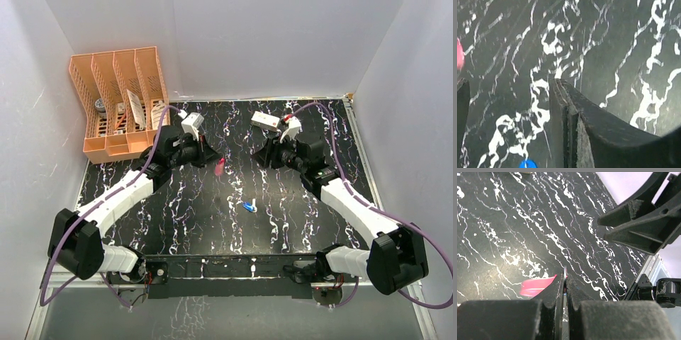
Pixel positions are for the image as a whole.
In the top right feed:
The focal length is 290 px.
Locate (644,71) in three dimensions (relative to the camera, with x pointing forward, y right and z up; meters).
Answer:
(0.322, 0.079, 0.014)

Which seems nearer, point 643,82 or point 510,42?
point 643,82

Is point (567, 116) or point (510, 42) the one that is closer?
point (567, 116)

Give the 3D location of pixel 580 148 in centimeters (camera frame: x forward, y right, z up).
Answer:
(8.2, 0.3, -1.7)

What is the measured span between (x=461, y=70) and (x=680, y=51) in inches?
10.88

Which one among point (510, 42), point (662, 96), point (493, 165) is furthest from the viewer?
point (510, 42)

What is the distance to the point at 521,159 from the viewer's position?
1.119ft

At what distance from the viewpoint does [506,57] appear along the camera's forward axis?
372 mm

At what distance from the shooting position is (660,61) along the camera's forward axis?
0.32 metres

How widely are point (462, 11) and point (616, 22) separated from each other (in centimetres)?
23.0

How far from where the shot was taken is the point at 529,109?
35.0cm

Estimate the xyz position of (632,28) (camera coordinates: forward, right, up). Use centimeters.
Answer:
(33.4, 7.1, 6.3)

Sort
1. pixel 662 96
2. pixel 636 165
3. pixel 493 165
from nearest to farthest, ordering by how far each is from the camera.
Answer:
pixel 636 165, pixel 662 96, pixel 493 165

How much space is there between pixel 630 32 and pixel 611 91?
7.0 centimetres

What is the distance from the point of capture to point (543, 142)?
13.30 inches

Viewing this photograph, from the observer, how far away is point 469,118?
0.37 meters

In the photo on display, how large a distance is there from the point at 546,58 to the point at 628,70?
0.320 ft

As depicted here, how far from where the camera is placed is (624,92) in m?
0.32

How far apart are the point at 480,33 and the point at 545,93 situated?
134 mm

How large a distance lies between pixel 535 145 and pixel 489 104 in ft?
0.27

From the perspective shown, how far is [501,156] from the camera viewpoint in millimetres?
349

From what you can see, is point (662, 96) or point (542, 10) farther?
point (542, 10)

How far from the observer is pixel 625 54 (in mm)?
330
